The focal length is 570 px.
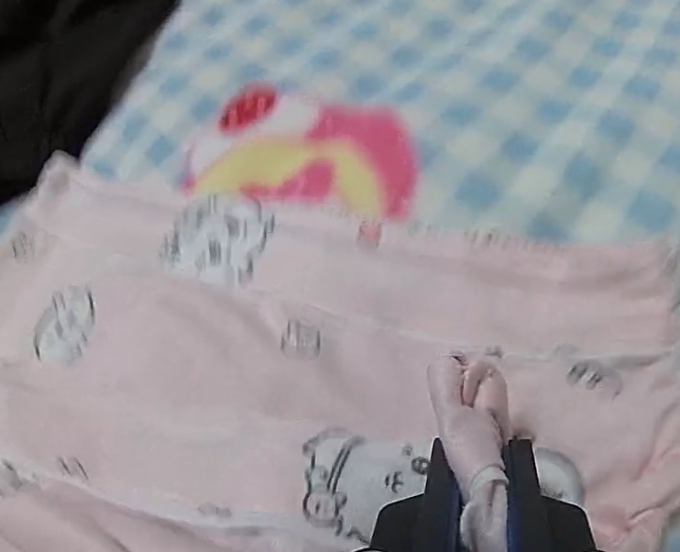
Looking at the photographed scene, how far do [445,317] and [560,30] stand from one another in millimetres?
166

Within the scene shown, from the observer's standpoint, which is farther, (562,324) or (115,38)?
(115,38)

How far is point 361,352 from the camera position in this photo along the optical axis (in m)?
0.157

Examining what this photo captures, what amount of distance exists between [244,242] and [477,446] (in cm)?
11.5

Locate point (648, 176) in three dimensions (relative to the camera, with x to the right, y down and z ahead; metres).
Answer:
(0.106, -0.037, 0.173)

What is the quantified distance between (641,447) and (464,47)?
0.644 ft

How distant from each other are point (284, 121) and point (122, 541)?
0.176 m

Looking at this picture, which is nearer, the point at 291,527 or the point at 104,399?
the point at 291,527

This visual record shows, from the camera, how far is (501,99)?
0.700 feet

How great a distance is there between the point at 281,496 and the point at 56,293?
132 mm

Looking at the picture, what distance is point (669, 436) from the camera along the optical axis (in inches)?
4.55

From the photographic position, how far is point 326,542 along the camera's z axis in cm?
12.2

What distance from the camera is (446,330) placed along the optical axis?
15.7 cm

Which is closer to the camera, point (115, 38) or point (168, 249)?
point (168, 249)

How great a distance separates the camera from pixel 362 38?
0.268m

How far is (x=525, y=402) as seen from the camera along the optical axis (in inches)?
5.37

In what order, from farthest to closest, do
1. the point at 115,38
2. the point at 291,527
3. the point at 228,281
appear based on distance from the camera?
the point at 115,38, the point at 228,281, the point at 291,527

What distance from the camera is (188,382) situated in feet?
0.536

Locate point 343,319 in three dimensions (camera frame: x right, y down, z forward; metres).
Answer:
(0.001, 0.013, 0.165)

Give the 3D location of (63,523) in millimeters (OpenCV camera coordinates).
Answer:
(-86, 69, 142)

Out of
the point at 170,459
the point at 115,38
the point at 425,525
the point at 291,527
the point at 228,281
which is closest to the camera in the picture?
the point at 425,525

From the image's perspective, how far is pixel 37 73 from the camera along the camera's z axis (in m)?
0.275

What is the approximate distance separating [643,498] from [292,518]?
8.6 cm
